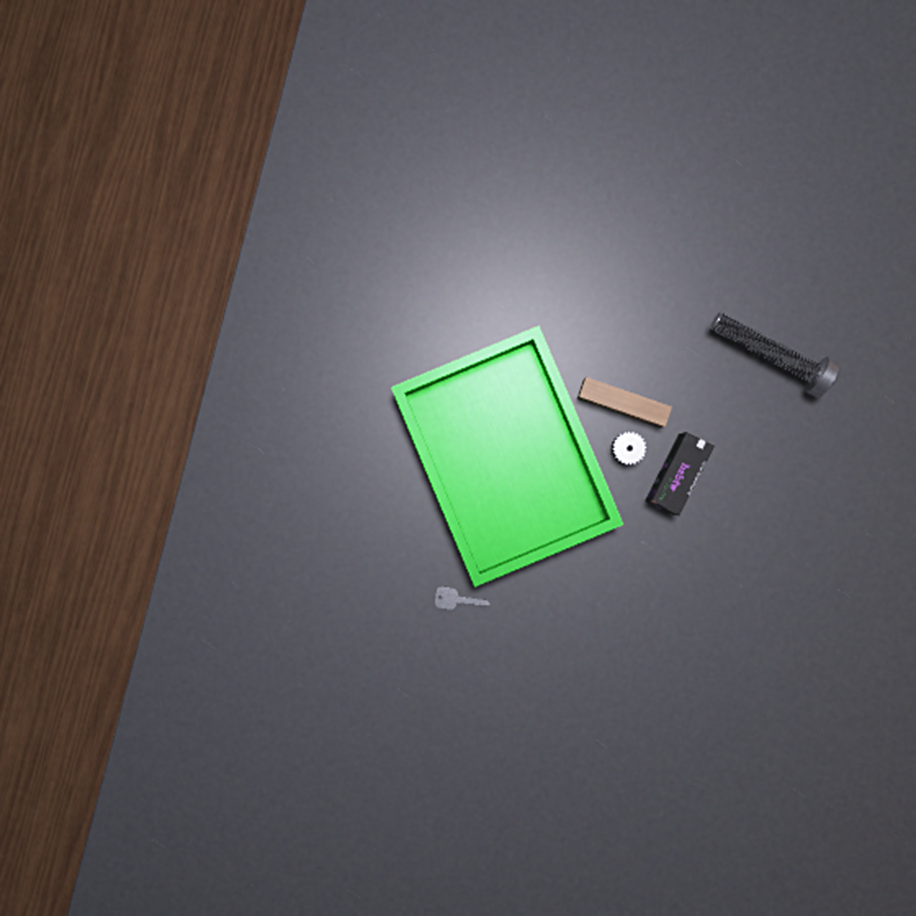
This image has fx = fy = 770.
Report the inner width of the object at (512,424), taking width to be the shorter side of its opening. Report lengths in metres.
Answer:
0.13
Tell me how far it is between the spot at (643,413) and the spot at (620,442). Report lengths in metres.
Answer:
0.04
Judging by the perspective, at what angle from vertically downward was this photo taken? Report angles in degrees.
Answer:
3
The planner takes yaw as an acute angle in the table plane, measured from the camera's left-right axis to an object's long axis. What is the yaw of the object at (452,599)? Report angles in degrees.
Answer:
8
